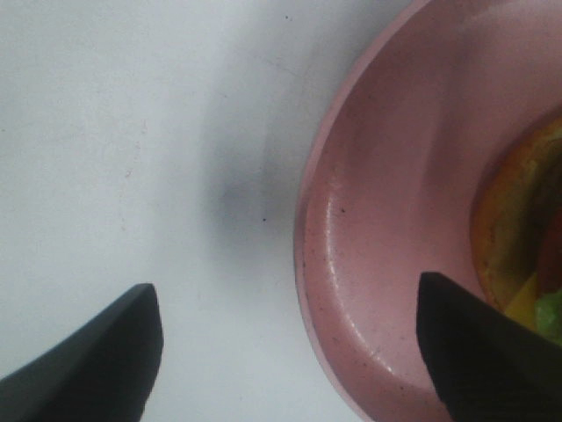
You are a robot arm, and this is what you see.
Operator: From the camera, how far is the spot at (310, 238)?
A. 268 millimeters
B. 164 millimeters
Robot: B
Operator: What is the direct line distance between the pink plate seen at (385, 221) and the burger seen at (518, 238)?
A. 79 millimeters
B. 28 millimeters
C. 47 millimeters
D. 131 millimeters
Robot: C
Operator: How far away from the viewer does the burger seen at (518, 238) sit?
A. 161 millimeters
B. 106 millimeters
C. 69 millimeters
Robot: A
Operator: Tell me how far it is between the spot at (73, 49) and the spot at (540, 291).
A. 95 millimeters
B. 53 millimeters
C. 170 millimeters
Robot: C
